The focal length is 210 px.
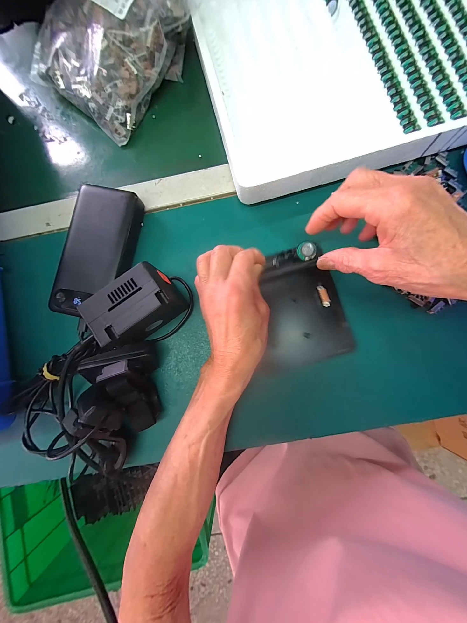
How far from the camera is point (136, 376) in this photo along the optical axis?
211mm

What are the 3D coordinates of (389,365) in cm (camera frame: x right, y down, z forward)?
(17.6, 6.1, 24.0)

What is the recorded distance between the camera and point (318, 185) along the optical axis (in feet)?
0.814

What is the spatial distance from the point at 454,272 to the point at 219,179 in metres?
0.250

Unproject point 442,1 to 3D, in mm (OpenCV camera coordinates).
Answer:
(246, -363, 249)

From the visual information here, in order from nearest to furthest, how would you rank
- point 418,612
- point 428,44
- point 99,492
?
point 418,612 → point 428,44 → point 99,492

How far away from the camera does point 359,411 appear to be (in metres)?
0.233

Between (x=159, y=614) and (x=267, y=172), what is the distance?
412 millimetres

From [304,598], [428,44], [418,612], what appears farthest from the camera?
[428,44]

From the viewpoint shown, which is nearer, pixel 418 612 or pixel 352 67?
pixel 418 612

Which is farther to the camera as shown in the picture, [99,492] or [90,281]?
[99,492]

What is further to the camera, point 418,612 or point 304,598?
point 304,598

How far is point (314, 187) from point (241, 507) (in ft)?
1.533

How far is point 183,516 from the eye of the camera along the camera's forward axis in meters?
0.194

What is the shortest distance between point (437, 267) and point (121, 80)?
1.278 feet

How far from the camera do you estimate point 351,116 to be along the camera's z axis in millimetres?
248

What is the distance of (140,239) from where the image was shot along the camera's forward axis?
0.875ft

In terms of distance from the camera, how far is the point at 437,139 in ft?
0.746

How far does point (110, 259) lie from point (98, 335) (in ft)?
0.334

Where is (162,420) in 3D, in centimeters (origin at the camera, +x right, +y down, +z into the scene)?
(-8.2, 12.5, 24.4)

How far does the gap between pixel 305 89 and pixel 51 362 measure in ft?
1.433

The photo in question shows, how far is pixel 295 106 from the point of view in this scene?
0.264 meters

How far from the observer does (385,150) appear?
0.222 metres
